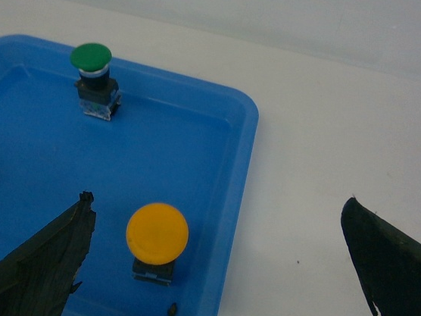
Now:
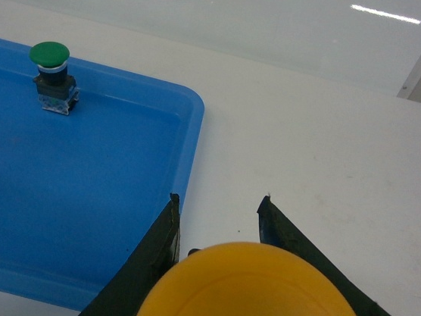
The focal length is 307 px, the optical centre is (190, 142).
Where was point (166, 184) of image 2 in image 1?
[216, 203]
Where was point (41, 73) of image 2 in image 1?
[82, 77]
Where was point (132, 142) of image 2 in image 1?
[177, 152]
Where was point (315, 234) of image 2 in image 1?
hidden
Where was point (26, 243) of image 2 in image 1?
hidden
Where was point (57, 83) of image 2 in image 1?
[99, 88]
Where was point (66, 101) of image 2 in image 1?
[107, 107]
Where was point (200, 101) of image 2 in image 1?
[253, 107]
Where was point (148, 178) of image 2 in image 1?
[194, 194]
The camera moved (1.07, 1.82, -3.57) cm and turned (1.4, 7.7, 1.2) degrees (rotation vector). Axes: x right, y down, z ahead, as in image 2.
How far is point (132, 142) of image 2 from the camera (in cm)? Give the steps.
In image 1: (177, 152)
Lens distortion: small
With the camera's turn undone = (177, 152) rotated by (-1.4, -7.7, -1.2) degrees = (135, 160)
Shift in y = 160 - 142 = 18 px
Pixels from centre = 160 - 142 = 18 px
Depth = (focal length · move down - pixels from centre · move ahead) / shift = (307 · 1.82 - 18 · (-3.57)) / 18 = (558.74 - (-64.26)) / 18 = 623 / 18 = 34.6 cm
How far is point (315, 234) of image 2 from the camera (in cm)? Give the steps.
In image 1: hidden, so can't triangulate
Depth by eye ≈ 31.1 cm
